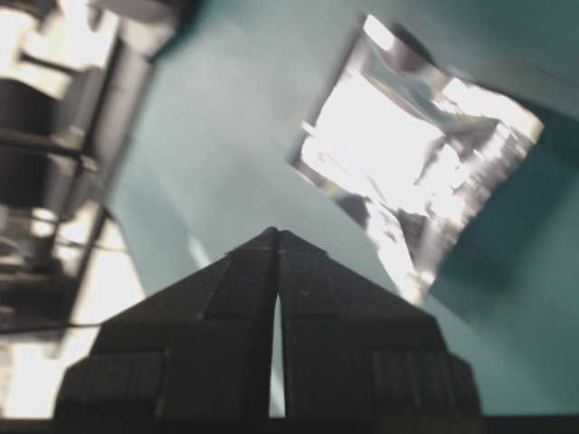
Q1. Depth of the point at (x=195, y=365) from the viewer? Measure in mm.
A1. Approximately 79 millimeters.

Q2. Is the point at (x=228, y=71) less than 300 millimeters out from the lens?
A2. no

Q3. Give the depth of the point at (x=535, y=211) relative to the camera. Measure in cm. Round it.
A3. Somewhere near 28 centimeters.

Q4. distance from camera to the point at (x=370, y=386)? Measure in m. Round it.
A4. Looks like 0.08 meters.

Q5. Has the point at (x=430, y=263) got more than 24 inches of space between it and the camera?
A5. no

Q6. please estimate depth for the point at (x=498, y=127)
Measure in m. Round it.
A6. Maybe 0.29 meters.

